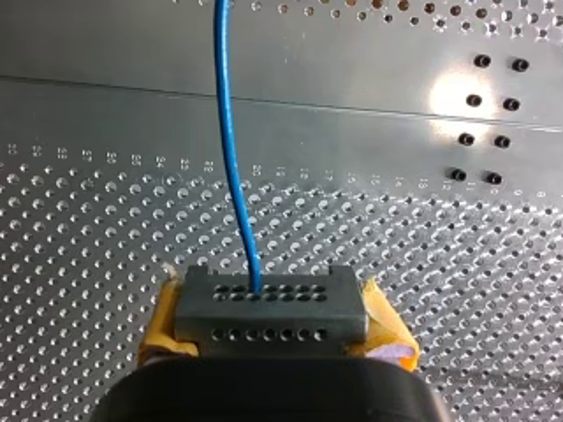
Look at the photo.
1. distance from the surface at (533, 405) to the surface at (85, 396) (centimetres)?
Roughly 43.0 cm.
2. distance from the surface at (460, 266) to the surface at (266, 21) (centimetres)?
Roughly 26.4 cm.
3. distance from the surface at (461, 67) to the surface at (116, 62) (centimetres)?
Roughly 26.9 cm.
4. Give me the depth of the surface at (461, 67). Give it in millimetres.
The depth is 425 mm.
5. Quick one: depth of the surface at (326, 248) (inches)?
The surface at (326, 248) sits about 18.2 in away.
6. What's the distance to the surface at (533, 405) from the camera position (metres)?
0.517 m, roughly.
